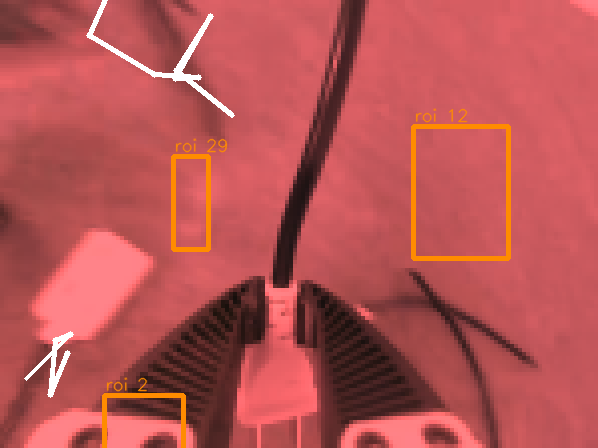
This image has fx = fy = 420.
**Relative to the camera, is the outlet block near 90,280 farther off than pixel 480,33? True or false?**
false

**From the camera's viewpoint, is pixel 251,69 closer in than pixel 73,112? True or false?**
false

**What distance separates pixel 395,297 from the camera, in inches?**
11 in

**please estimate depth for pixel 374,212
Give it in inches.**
11 in

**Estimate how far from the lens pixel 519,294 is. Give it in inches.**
12 in

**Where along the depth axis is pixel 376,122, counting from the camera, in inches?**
12 in

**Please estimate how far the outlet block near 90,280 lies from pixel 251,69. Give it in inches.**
7 in

